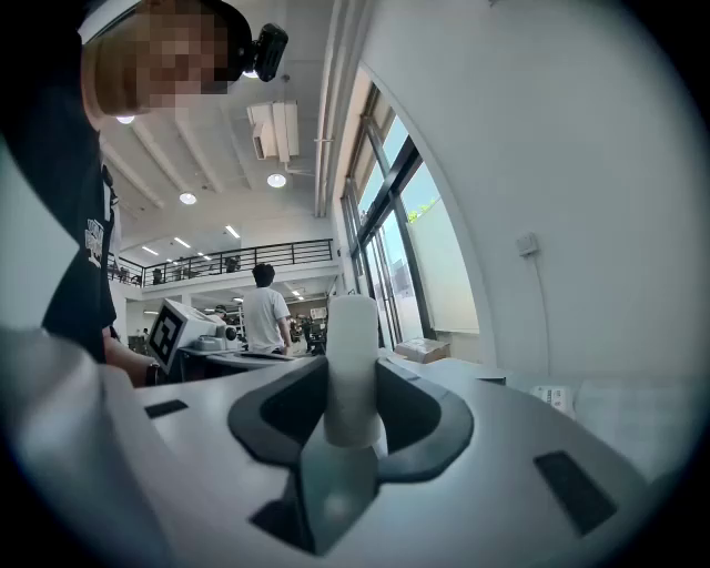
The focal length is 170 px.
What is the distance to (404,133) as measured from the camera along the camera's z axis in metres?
1.730

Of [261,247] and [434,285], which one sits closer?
[434,285]

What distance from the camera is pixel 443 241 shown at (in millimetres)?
1485

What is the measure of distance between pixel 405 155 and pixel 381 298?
223.4 cm

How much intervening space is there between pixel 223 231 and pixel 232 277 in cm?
162.5

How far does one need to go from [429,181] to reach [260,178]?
486.6 cm

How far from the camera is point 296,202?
16.828 ft

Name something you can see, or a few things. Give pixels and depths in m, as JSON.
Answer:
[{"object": "cylinder", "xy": [354, 365], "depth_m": 0.092}]

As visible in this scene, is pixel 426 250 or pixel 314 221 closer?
pixel 426 250

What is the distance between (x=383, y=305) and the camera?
292.1 cm

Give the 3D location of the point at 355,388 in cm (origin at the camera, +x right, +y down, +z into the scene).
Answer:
(0.0, 6.3, 8.7)

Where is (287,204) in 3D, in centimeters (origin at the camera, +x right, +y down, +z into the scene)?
(-226.8, -250.4, 505.4)

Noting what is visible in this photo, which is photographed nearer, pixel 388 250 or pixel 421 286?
pixel 421 286

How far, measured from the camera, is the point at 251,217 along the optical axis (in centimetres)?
473.7

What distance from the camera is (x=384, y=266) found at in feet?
8.965

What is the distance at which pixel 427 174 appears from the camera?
1.490 m

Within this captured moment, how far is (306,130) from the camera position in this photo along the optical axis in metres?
2.893

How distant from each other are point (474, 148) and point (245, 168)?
526.3 cm
